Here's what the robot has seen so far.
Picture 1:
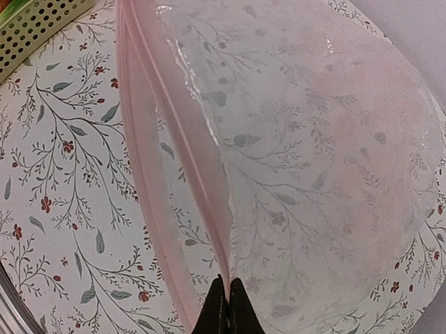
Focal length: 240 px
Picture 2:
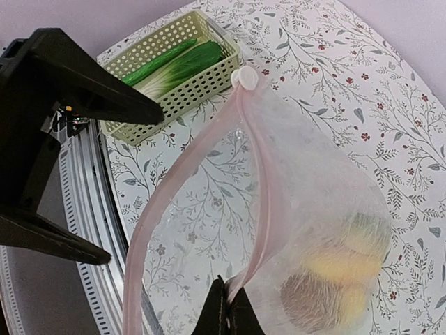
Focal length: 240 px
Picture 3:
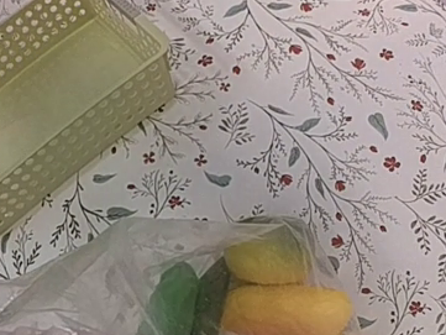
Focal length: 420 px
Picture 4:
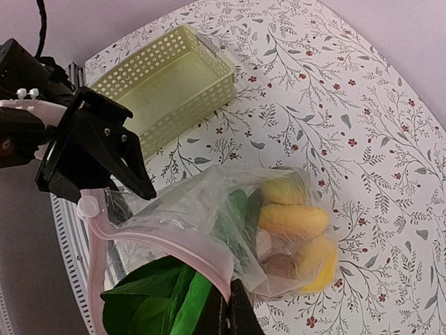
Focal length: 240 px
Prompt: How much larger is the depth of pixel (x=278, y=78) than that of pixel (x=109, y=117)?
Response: 10.3 inches

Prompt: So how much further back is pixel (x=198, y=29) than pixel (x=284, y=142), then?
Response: 5.9 inches

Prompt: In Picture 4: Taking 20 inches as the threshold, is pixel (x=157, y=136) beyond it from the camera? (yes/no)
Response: No

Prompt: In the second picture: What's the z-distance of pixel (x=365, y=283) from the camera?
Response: 11.3 inches

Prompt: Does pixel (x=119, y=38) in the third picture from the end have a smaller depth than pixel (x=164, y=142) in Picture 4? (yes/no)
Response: No

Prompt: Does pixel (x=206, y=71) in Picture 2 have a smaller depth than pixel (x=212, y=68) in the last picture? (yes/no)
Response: Yes

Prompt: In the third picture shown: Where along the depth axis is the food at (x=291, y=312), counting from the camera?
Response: 11.8 inches

